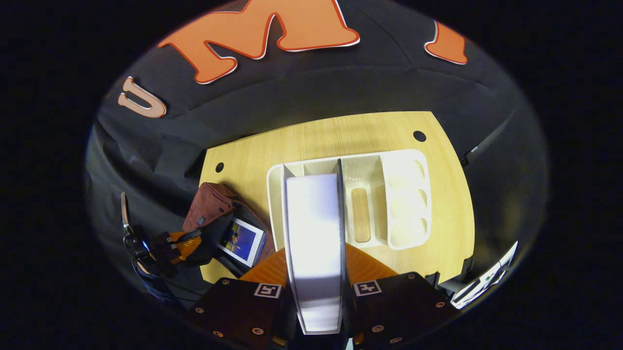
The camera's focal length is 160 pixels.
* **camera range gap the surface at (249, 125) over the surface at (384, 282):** 42.0 centimetres
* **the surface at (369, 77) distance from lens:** 26.5 centimetres
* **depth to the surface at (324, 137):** 51.8 centimetres
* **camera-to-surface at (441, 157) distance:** 39.4 centimetres
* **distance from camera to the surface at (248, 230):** 47.0 centimetres
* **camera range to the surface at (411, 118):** 44.5 centimetres
